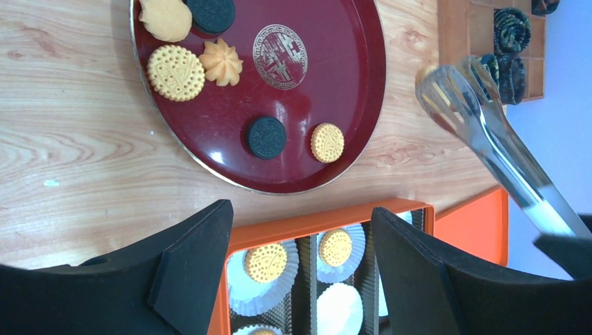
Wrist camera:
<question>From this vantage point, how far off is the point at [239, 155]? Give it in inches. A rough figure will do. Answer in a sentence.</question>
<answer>From where the picture was taken, the point at [239, 155] is about 12 inches away.</answer>
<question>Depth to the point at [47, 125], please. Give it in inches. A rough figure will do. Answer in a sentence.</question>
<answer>Relative to the camera, the point at [47, 125] sits at a depth of 9 inches.</answer>
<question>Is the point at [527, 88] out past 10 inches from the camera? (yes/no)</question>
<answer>yes</answer>
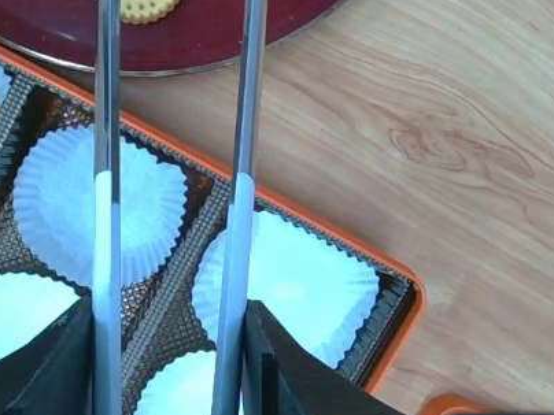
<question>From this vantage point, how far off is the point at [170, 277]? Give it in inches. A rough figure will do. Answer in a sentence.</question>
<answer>From where the picture was taken, the point at [170, 277] is about 11 inches away.</answer>
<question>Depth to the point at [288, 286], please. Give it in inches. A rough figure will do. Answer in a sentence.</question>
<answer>Relative to the camera, the point at [288, 286] sits at a depth of 13 inches.</answer>
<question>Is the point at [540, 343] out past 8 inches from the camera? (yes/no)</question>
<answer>yes</answer>
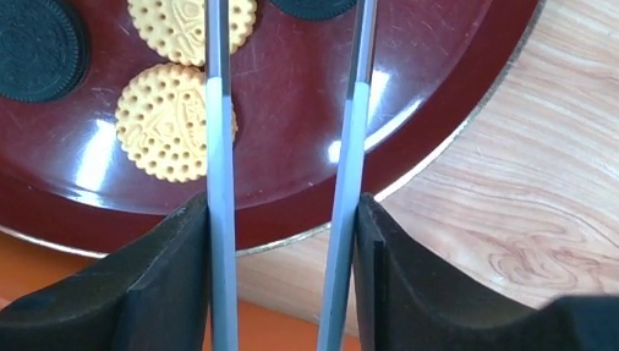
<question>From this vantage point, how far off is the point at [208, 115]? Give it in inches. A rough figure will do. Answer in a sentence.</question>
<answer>From where the picture was taken, the point at [208, 115] is about 5 inches away.</answer>
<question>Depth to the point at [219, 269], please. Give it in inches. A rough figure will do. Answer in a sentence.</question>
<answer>Relative to the camera, the point at [219, 269] sits at a depth of 5 inches.</answer>
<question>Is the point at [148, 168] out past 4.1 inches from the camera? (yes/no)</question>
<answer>yes</answer>
